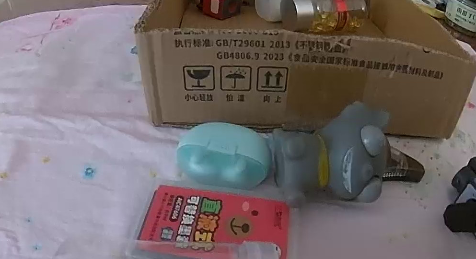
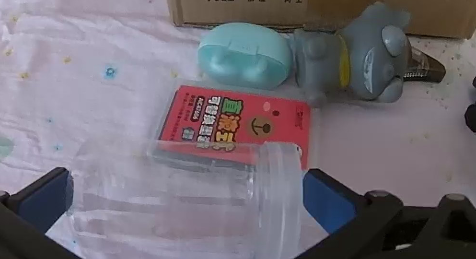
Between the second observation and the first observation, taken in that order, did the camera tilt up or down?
Up
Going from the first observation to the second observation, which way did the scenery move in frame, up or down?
Up
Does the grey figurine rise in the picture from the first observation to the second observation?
Yes
